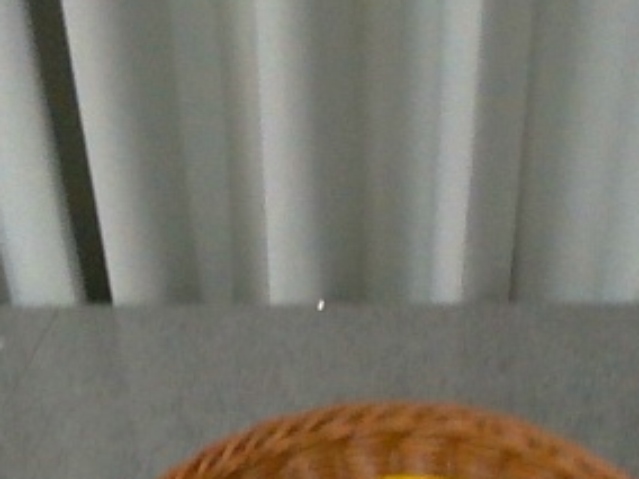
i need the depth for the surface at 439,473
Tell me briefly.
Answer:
Roughly 0.405 m.
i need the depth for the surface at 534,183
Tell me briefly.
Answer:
Roughly 0.616 m.
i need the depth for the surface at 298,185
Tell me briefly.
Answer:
Roughly 0.594 m.
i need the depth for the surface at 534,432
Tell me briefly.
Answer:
Roughly 0.397 m.
